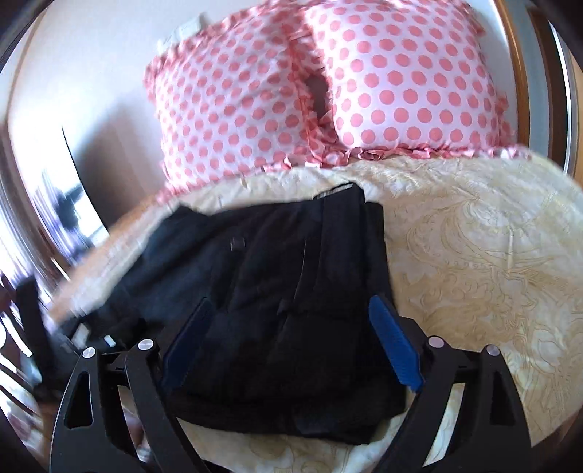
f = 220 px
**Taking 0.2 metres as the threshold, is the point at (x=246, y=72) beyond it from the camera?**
yes

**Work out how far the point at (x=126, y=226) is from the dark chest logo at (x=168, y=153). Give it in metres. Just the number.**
not in frame

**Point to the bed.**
(x=473, y=262)

